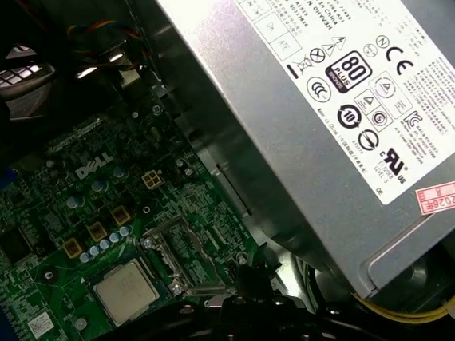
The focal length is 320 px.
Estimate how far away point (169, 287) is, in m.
0.207
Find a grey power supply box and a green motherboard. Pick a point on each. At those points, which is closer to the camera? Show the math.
Grey power supply box: pixel (330, 77), depth: about 8.8 cm
Green motherboard: pixel (112, 227), depth: about 21.1 cm
Depths: 8.8 < 21.1
Closer to the camera: grey power supply box
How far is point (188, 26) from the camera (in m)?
0.088
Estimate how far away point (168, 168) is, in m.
0.220
